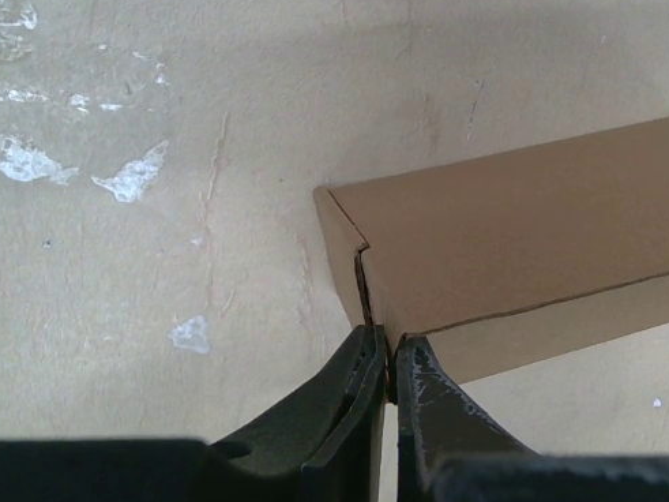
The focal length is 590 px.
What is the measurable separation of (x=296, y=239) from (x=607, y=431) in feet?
0.68

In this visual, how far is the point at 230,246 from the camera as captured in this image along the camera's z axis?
0.25 metres

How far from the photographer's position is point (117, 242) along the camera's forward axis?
0.25 m

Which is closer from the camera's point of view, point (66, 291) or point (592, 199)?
point (592, 199)

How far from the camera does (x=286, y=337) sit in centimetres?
26.8

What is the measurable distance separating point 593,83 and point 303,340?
177 millimetres

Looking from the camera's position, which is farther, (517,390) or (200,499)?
(517,390)

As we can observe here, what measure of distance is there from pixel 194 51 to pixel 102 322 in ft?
0.38

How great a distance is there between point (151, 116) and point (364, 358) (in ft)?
0.52

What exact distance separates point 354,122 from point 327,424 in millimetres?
179

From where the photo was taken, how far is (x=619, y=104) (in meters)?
0.26

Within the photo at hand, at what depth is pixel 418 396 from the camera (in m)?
0.09

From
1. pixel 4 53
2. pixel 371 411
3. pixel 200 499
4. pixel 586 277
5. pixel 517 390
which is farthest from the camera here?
pixel 517 390

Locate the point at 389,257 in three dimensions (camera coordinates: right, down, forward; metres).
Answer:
(0.016, 0.002, 0.169)

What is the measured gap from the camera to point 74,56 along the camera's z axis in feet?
0.74

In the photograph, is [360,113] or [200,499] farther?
[360,113]

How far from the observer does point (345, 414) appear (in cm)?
8.9

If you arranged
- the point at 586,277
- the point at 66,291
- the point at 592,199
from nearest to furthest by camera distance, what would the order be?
the point at 586,277 → the point at 592,199 → the point at 66,291

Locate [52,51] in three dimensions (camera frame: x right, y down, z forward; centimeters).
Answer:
(-10.0, -7.2, 22.4)

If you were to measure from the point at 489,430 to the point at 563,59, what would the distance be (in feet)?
0.72

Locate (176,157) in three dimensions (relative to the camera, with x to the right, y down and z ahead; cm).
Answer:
(-6.1, -3.7, 24.0)

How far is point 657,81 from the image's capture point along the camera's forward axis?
25.7 centimetres

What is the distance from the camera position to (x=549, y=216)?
182mm
